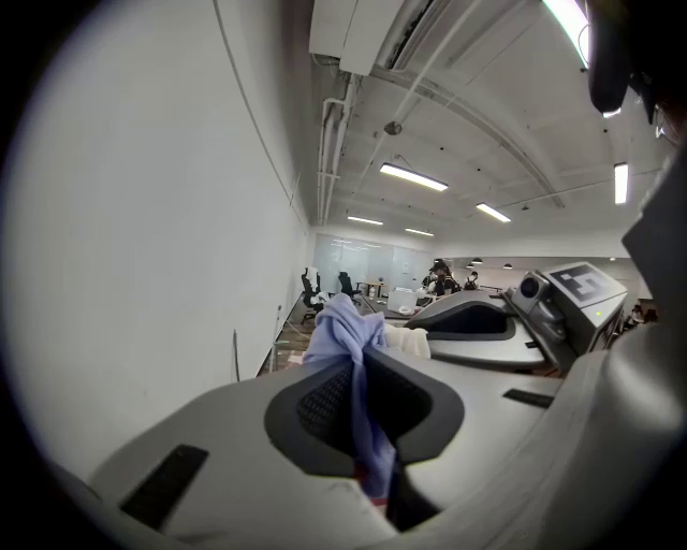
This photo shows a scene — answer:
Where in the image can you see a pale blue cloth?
(346, 332)

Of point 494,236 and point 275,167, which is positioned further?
point 494,236

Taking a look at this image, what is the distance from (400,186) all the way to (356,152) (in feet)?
5.351

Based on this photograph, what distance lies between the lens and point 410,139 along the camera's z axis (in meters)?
2.194

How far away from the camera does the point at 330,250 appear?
490.2cm

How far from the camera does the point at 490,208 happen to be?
2539 mm

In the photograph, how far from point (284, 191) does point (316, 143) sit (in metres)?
1.354

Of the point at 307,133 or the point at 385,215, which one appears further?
the point at 385,215

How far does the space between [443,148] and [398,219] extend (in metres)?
2.873

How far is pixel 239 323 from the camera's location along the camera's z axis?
3.386ft

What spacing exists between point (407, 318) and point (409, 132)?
2778mm

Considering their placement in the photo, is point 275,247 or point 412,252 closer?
point 275,247

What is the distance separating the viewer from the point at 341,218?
488.0 centimetres

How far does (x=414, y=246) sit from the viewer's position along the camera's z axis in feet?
16.836

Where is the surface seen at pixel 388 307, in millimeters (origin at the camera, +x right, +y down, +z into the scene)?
(432, 509, 2118)

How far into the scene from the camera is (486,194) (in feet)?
10.543

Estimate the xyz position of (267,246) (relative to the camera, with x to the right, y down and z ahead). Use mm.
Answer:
(-907, -242, 1542)

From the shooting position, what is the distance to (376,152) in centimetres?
191.6
